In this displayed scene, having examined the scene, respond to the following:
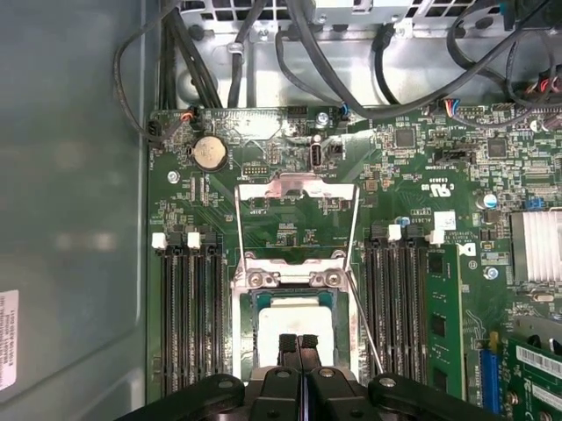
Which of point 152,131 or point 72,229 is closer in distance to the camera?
point 72,229

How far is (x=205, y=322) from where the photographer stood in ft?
0.688

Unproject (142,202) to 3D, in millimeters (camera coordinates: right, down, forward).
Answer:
(-84, -8, 214)

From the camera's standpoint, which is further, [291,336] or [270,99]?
[270,99]

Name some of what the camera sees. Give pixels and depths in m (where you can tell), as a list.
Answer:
- cpu cover [297,190]
- motherboard [421,167]: 0.218 m

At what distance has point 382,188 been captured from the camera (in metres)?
0.217

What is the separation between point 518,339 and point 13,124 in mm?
243

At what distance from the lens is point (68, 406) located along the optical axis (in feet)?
0.457

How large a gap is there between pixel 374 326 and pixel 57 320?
0.164 meters

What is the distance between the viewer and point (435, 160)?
21.8 centimetres

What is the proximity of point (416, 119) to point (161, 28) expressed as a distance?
0.595ft

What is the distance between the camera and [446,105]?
20.2 centimetres

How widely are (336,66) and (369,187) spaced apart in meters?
0.089

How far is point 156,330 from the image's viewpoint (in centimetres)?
21.1

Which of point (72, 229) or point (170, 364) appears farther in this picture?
point (170, 364)

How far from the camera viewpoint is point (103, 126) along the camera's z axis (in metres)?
0.170

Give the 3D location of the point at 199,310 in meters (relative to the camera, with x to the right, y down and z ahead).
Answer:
(-0.048, 0.058, 0.211)

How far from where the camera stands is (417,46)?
0.239 meters
